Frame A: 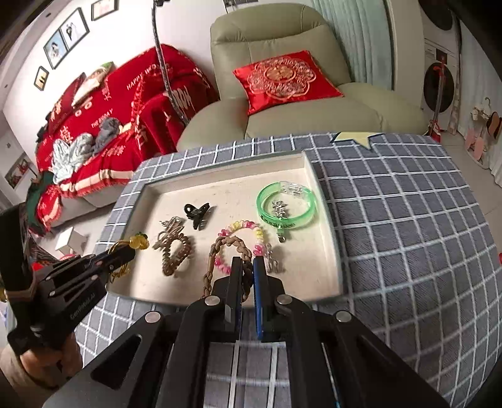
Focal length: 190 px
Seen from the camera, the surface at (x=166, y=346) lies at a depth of 0.062 m.
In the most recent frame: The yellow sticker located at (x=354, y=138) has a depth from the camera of 0.314 m.
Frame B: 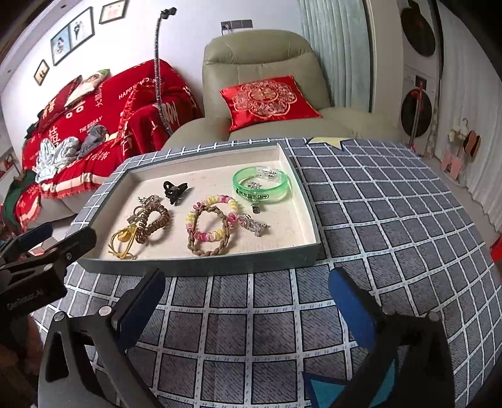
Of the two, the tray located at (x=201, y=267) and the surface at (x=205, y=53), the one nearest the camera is the tray located at (x=201, y=267).
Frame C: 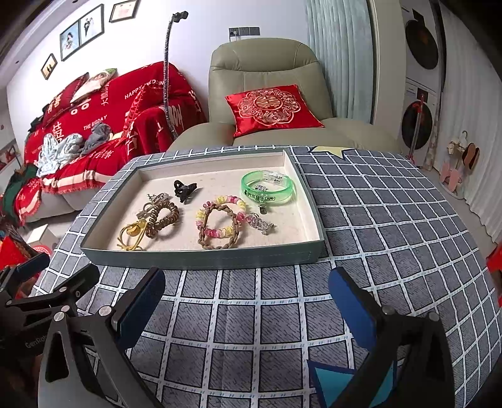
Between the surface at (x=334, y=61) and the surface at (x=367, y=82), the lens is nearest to the surface at (x=367, y=82).
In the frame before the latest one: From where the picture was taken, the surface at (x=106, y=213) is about 0.253 m away.
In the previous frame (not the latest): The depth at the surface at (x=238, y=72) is 0.927 m.
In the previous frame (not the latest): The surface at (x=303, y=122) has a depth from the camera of 0.698 m.
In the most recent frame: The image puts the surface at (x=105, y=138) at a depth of 1.113 m.
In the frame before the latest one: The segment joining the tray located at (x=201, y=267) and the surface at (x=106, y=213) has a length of 0.209 m.
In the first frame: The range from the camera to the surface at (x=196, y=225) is 0.263 m.
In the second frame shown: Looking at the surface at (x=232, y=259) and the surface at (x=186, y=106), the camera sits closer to the surface at (x=232, y=259).
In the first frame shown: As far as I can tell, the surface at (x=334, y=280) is 0.166 m from the camera.
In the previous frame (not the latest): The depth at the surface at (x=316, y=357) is 0.111 m.
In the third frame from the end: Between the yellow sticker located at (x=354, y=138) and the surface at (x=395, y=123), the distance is 0.363 m.
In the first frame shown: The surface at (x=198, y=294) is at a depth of 0.207 m.
